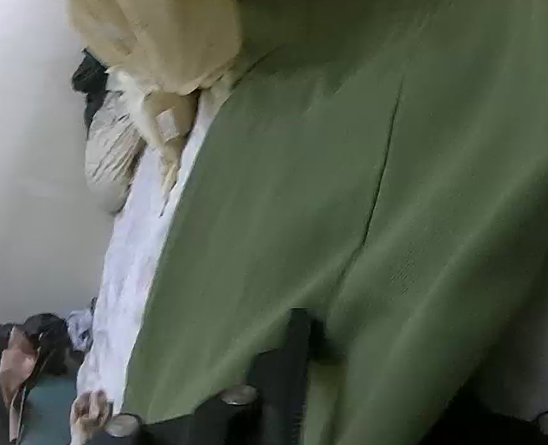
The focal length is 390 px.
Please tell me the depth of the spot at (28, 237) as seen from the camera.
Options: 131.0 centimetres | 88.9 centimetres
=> 131.0 centimetres
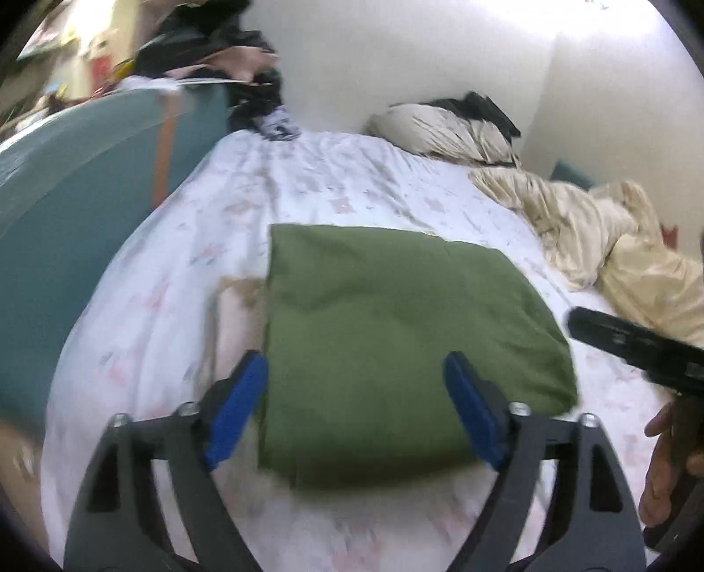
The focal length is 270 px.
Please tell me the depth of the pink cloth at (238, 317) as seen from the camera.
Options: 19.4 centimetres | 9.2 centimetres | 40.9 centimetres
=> 19.4 centimetres
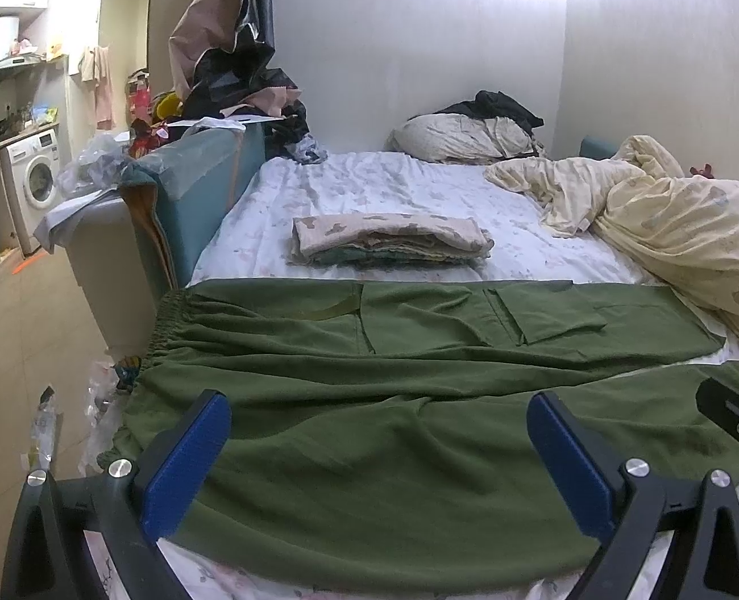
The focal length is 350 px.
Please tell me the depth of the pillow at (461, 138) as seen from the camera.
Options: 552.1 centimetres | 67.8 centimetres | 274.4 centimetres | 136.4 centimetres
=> 136.4 centimetres
